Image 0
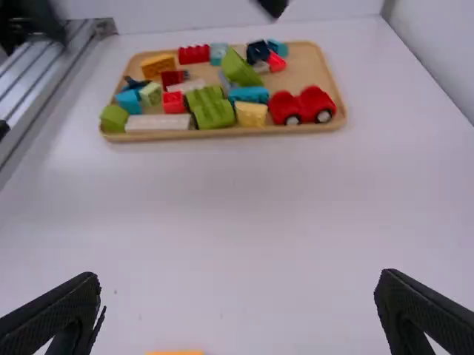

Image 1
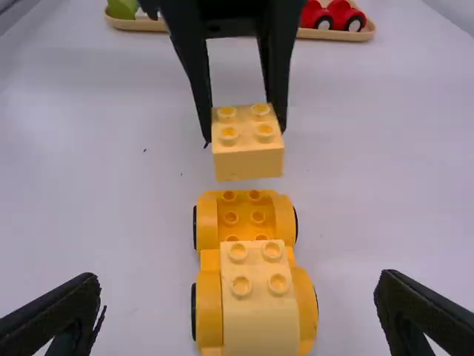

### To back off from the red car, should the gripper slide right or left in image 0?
Left.

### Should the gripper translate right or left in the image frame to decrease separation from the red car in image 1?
Right.

